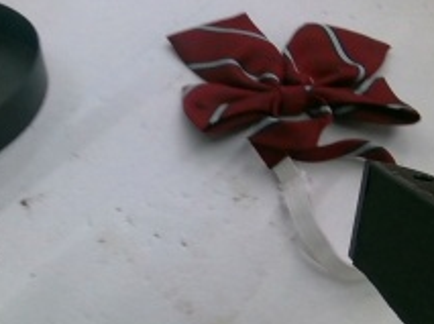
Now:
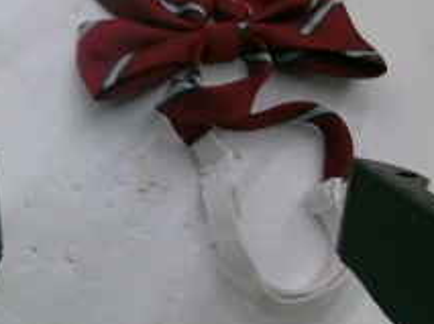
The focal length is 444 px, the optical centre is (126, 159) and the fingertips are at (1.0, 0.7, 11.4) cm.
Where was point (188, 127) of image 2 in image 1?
[271, 154]
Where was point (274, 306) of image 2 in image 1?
[344, 280]
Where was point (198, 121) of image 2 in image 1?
[280, 146]
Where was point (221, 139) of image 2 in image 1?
[295, 164]
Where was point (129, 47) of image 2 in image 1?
[224, 100]
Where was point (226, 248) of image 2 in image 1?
[305, 235]
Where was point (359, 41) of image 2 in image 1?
[398, 101]
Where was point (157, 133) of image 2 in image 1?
[246, 160]
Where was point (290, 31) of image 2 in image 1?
[344, 92]
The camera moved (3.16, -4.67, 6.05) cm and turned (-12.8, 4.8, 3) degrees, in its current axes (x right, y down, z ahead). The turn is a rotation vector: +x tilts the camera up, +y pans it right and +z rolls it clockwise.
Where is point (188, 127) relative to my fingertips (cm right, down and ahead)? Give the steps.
In image 1: (271, 154)
Lens distortion: small
With the camera's turn undone = (271, 154) rotated by (12.8, -4.8, -3) degrees = (231, 47)
Shift in y = 47 - 127 = -80 px
Pixels from centre = 47 - 159 = -112 px
Depth = (focal length * move down - pixels from centre * move ahead) / shift = (444 * (-4.67) - (-112) * 6.05) / (-80) = (-2073.48 - (-677.6)) / (-80) = -1395.88 / (-80) = 17.4 cm
Right of the camera = (x - centre x) * depth / focal length = (188 - 126) * 17.4 / 444 = 2.4 cm
Down from the camera = (y - centre y) * depth / focal length = (127 - 159) * 17.4 / 444 = -1.3 cm
Offset = (right, down, depth) - fingertips = (2.4, -1.3, 17.4) - (1.0, 0.7, 11.4) = (1.4, -2.0, 6.0) cm
Would closing now pinch that exact spot? no
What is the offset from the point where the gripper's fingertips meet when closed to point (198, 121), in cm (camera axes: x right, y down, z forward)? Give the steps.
In image 1: (280, 146)
Lens distortion: small
With the camera's turn undone = (280, 146) rotated by (12.8, -4.8, -3) degrees = (240, 39)
Shift in y = 39 - 121 = -82 px
Pixels from centre = 39 - 159 = -120 px
Depth = (focal length * move down - pixels from centre * move ahead) / shift = (444 * (-4.67) - (-120) * 6.05) / (-82) = (-2073.48 - (-726)) / (-82) = -1347.48 / (-82) = 16.4 cm
Right of the camera = (x - centre x) * depth / focal length = (198 - 126) * 16.4 / 444 = 2.7 cm
Down from the camera = (y - centre y) * depth / focal length = (121 - 159) * 16.4 / 444 = -1.4 cm
Offset = (right, down, depth) - fingertips = (2.7, -1.4, 16.4) - (1.0, 0.7, 11.4) = (1.7, -2.1, 5.0) cm
Would closing now pinch that exact spot? no
